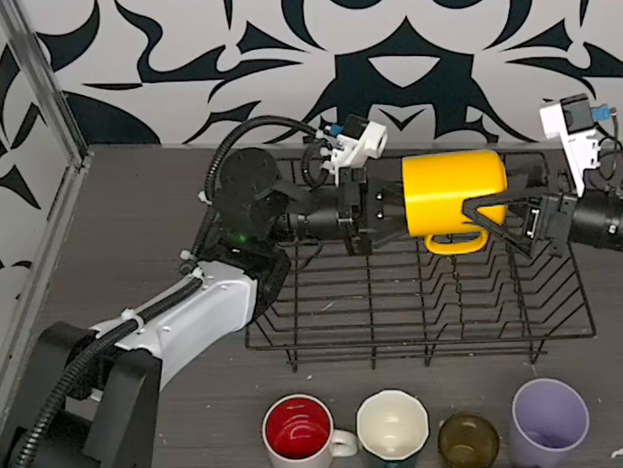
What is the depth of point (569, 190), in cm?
63.9
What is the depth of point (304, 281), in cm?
103.3
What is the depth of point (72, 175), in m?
1.269
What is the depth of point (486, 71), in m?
1.157
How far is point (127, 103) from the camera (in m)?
1.205
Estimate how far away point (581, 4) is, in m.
1.073
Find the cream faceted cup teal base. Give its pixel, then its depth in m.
(393, 430), 0.878 m
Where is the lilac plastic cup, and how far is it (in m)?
(549, 414), 0.814 m
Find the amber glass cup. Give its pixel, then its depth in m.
(468, 446), 0.876 m
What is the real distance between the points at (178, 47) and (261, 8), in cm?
16.2
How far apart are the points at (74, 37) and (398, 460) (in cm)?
83.2
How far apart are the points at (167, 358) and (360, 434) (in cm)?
31.3
